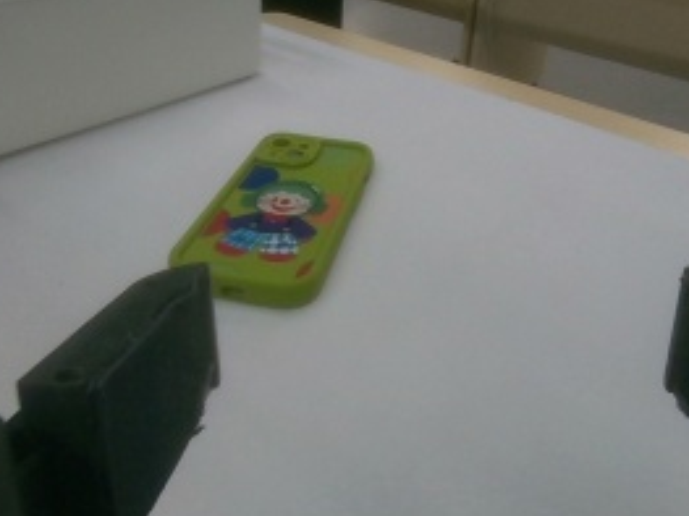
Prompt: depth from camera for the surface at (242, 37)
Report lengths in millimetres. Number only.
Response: 460

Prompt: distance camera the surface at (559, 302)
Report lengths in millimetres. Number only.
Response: 275

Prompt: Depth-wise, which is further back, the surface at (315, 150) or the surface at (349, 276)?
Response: surface at (315, 150)

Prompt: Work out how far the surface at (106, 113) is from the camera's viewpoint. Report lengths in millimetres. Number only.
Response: 408

